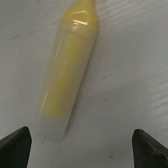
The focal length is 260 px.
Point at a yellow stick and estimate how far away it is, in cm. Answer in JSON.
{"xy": [67, 73], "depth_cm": 16.1}
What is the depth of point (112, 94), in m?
0.175
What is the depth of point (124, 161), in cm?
18.8
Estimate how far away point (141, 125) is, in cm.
17.9
